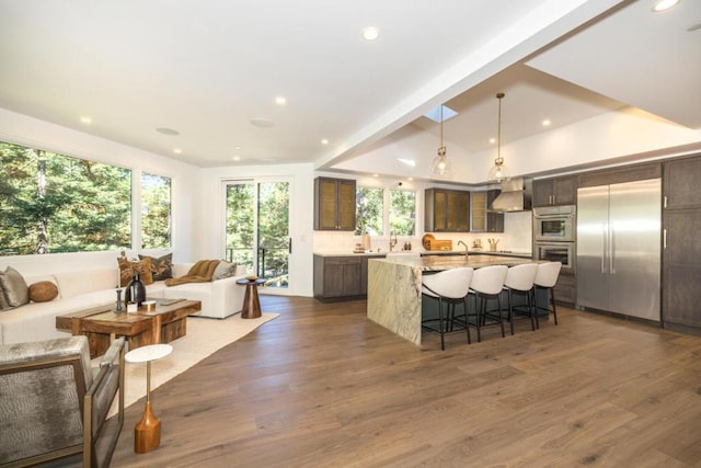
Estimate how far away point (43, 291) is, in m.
3.662
